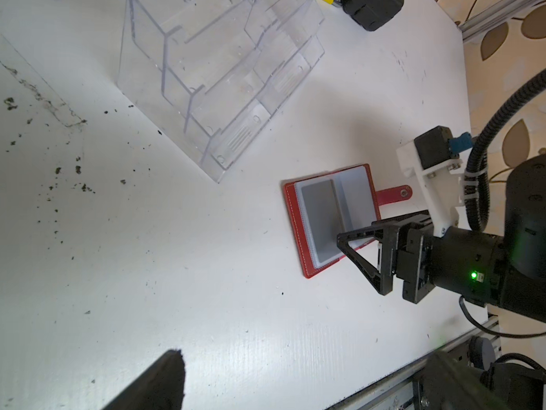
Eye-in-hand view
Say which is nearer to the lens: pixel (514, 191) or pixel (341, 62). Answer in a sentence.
In this photo, of pixel (514, 191) and pixel (341, 62), the one closer to the camera is pixel (514, 191).
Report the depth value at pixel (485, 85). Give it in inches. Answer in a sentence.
The estimated depth of pixel (485, 85) from the camera is 25.6 inches.
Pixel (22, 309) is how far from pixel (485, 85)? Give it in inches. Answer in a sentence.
distance from pixel (485, 85) to pixel (22, 309) is roughly 37.0 inches
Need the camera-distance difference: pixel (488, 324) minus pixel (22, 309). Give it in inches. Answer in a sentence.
The depth of pixel (488, 324) exceeds that of pixel (22, 309) by 14.0 inches.
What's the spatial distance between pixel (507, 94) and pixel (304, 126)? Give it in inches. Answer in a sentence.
The straight-line distance between pixel (507, 94) and pixel (304, 126) is 25.6 inches.
